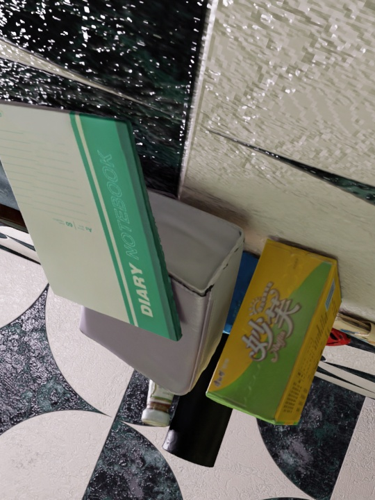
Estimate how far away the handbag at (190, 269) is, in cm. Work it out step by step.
Edges: (214, 215), (129, 366)
Actual size ≈ 16.8 cm
Size in pixels = √((214 - 129)² + (366 - 215)²) = 173 px
Focal length ≈ 640 px
Depth = focal length · actual size / size in pixels = 640 · 16.8 / 173 = 62.2 cm
